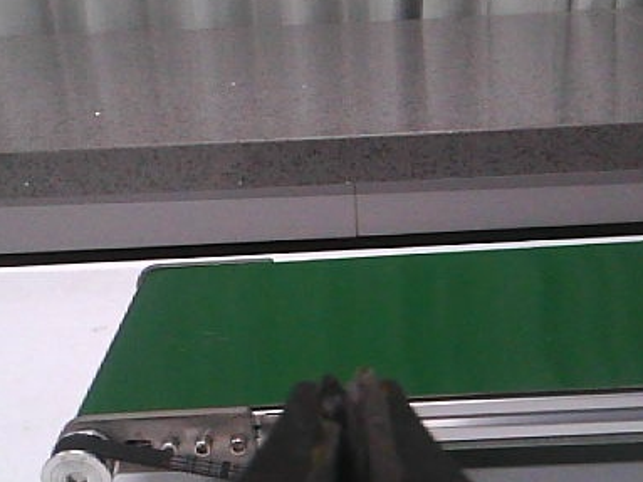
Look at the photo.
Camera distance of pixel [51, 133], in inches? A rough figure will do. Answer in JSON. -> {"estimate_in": 27}
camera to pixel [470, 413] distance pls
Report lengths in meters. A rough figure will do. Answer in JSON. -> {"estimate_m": 0.35}
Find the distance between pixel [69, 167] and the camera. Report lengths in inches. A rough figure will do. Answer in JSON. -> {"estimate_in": 25}
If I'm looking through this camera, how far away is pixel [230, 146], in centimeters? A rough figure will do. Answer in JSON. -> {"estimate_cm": 64}
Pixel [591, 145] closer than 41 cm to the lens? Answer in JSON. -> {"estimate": false}
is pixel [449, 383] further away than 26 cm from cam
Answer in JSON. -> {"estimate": true}
